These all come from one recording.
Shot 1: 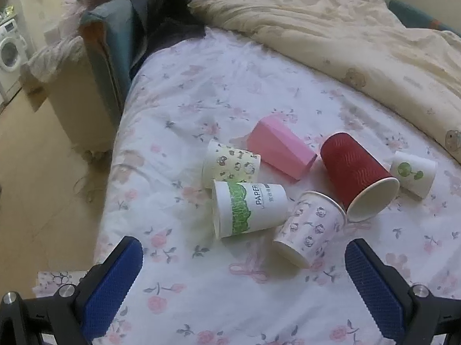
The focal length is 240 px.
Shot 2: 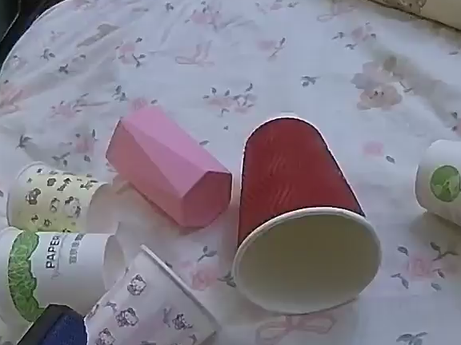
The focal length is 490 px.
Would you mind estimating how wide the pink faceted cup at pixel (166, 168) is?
Around 58 mm, I'd say.
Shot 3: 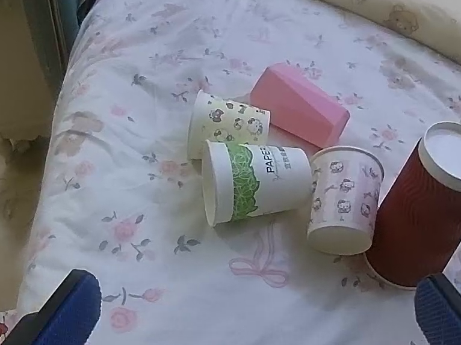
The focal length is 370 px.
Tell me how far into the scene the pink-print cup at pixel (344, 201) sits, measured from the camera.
Estimated at 276 mm.
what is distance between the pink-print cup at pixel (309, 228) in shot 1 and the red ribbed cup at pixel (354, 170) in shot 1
107 mm or so.
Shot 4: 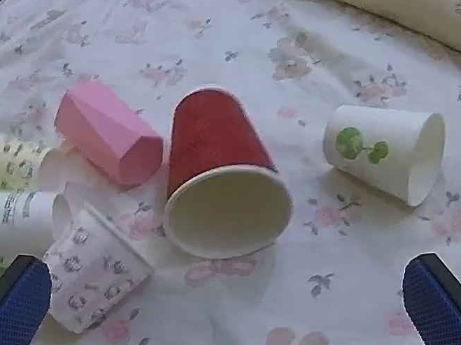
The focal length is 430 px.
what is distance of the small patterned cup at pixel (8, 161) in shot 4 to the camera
The small patterned cup at pixel (8, 161) in shot 4 sits about 330 mm away.
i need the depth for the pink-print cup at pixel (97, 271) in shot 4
The pink-print cup at pixel (97, 271) in shot 4 sits about 251 mm away.
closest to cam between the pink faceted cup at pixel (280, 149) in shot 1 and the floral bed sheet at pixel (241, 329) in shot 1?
The floral bed sheet sits closer.
